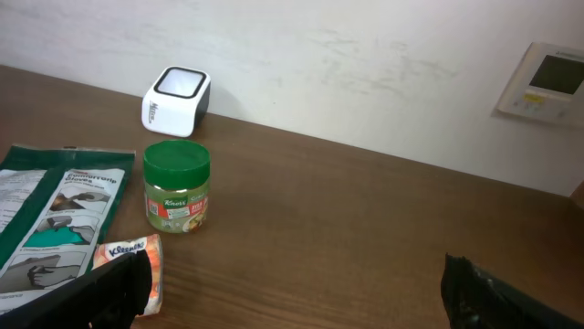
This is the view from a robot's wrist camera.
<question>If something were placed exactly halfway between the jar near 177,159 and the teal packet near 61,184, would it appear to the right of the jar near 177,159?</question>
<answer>No</answer>
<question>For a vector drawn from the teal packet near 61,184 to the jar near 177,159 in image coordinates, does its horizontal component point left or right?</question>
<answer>Right</answer>
